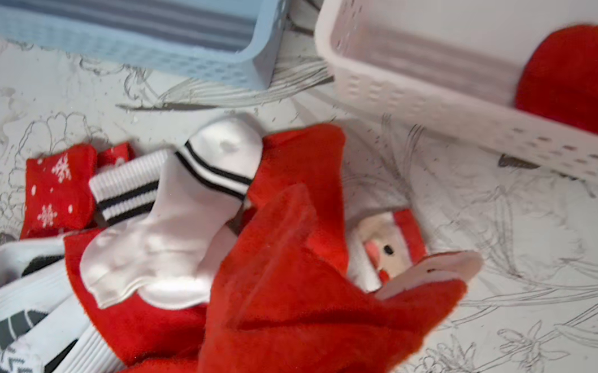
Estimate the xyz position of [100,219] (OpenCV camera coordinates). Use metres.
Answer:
(-0.169, 0.026, 0.311)

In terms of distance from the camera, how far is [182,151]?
0.320 metres

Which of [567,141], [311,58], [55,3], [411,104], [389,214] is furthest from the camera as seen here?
[55,3]

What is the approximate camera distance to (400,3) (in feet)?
1.041

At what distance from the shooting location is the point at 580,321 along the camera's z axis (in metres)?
0.281

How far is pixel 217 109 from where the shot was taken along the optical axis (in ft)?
1.080

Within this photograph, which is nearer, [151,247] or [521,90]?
[151,247]

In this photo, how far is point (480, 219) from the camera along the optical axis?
29.6cm

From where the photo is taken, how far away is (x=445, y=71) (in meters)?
0.308

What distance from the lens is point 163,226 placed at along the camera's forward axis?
0.244 metres

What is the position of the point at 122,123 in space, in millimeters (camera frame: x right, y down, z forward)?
(-159, -52, 336)

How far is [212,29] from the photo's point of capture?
1.094 ft

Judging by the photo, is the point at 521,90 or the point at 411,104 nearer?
the point at 411,104

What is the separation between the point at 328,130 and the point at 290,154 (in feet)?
0.109

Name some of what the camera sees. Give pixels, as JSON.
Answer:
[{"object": "limp red sock", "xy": [299, 333]}]

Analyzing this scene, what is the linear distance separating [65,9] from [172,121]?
5.90 inches

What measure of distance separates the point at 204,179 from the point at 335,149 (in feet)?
0.336

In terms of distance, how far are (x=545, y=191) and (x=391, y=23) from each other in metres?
0.164
